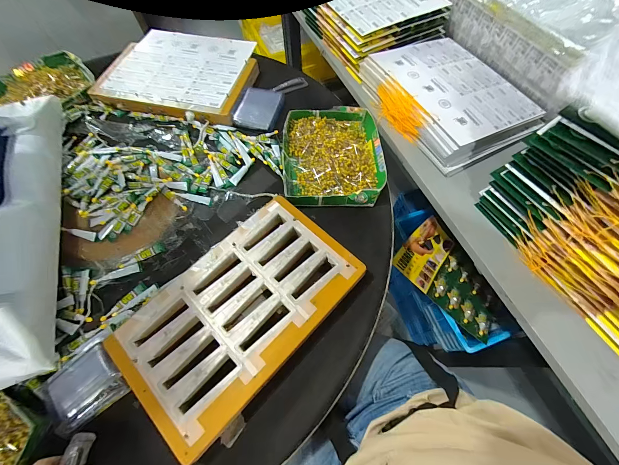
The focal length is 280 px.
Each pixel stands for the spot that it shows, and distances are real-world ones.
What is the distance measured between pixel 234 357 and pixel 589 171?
0.561 meters

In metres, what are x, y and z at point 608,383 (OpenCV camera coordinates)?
(0.462, 0.233, 0.428)

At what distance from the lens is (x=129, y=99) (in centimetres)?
70.9

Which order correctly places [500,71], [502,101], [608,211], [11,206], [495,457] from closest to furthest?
[495,457] → [608,211] → [11,206] → [502,101] → [500,71]

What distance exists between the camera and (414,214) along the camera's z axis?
0.775m

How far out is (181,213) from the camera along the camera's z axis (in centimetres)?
58.6

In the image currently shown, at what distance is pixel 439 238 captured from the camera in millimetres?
779

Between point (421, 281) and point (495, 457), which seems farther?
point (421, 281)

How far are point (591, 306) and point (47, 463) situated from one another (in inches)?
33.19

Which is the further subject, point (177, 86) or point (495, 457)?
point (177, 86)

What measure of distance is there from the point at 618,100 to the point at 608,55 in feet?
0.178

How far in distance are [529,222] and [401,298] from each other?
77.0 centimetres

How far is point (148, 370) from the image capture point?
1.379 feet

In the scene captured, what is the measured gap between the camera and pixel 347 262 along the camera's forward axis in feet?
1.601

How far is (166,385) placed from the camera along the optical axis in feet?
1.337

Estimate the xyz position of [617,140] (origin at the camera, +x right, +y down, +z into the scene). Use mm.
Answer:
(358, -106, 321)

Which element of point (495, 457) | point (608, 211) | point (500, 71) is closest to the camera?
point (495, 457)

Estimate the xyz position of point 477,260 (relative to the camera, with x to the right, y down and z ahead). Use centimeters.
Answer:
(32.2, 5.4, 53.0)

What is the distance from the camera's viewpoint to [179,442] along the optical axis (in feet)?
1.235

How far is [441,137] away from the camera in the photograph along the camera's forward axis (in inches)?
22.77

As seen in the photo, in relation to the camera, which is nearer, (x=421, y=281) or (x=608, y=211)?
(x=608, y=211)

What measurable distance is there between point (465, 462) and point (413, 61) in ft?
2.581

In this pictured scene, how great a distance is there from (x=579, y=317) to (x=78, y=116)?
1.198 meters
